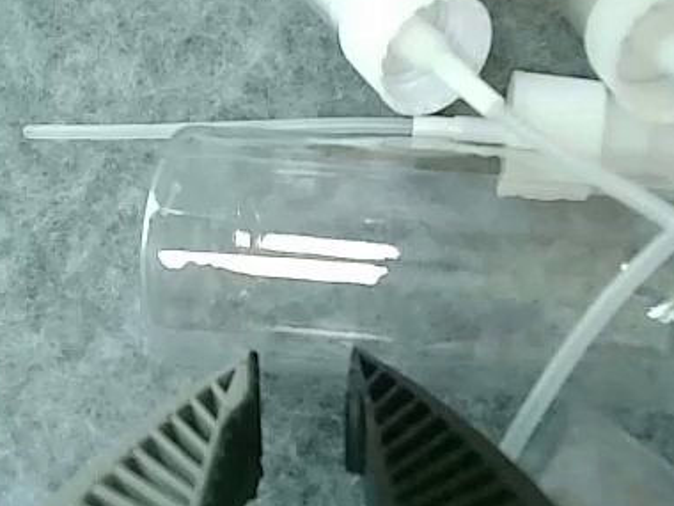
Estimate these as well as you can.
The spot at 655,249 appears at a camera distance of 13.3 cm.
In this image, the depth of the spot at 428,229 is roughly 14.2 cm.
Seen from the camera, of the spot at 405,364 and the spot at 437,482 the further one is the spot at 405,364.
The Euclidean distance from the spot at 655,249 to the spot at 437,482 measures 5.9 cm.
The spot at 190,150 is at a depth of 15.5 cm.
